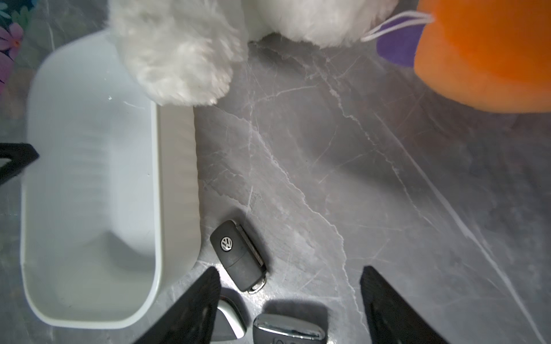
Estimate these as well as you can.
Please state where the orange plush toy is relative to the camera as three numbers (x, y, z) in inches, using axes x forward, y right, z down.
Answer: [4.2, 4.4, -2.5]
Using a camera-centered coordinate system with x forward, y right, z down, where is the black car key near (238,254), in inches?
Answer: [7.3, -1.6, 3.1]
